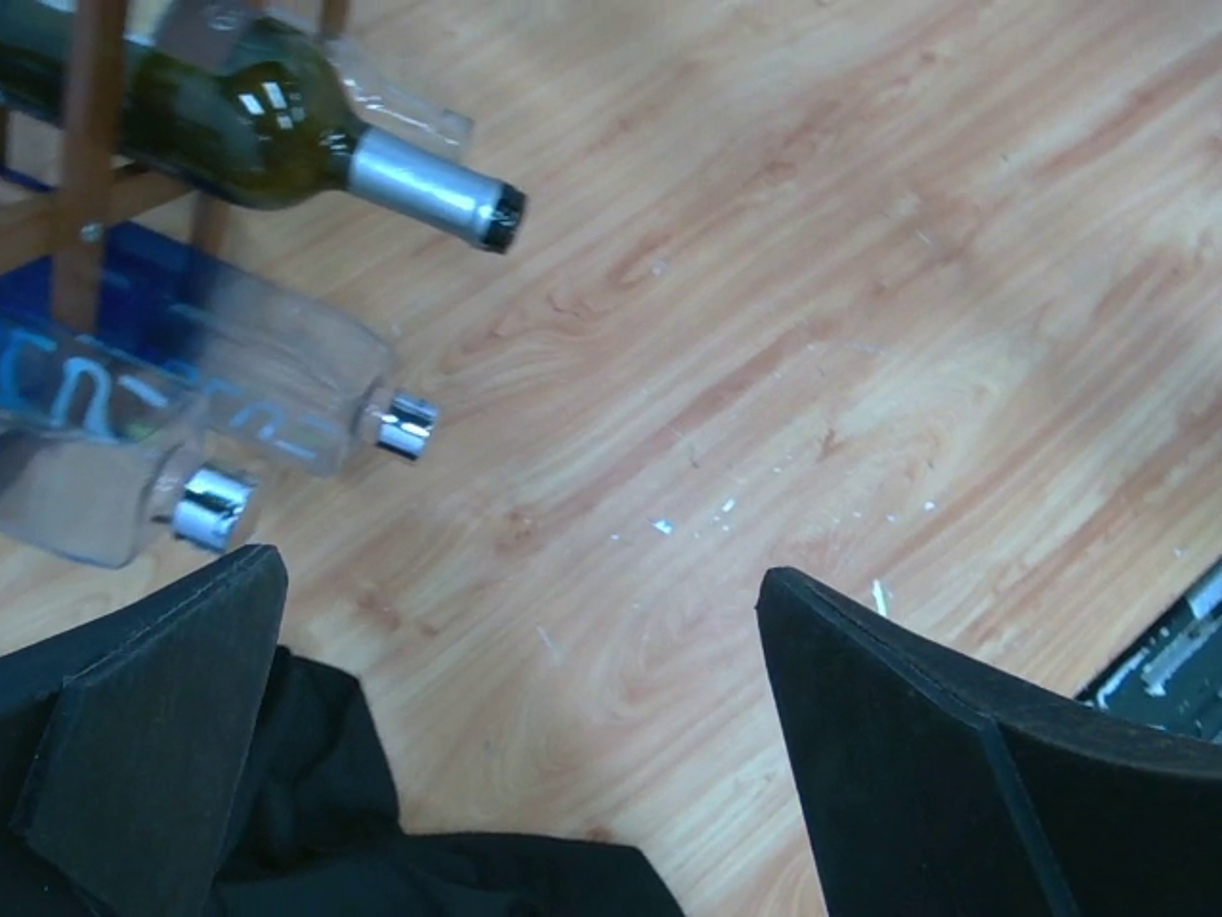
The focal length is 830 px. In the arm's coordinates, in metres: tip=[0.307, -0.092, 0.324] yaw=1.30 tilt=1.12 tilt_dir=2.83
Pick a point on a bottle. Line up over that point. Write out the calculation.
Bottle: pixel (239, 119)
Going straight down, the gripper lands at: (473, 639)
Gap right in the image ≈ -0.099 m
Gap up in the image ≈ 0.186 m
Image right, in the arm's axes = (cos(yaw), sin(yaw)) = (cos(1.30), sin(1.30)) = (0.267, 0.964)
Image up, in the arm's axes = (-sin(yaw), cos(yaw)) = (-0.964, 0.267)
Move = gap right × image right + gap up × image up = -0.099 × (0.267, 0.964) + 0.186 × (-0.964, 0.267) = (-0.206, -0.046) m
Target = tip + move = (0.307, -0.092) + (-0.206, -0.046) = (0.101, -0.138) m
Length of the move = √((-0.206)² + (-0.046)²) = 0.211 m
Lined up already (within 0.02 m)? 0.211 ≥ 0.02, so no
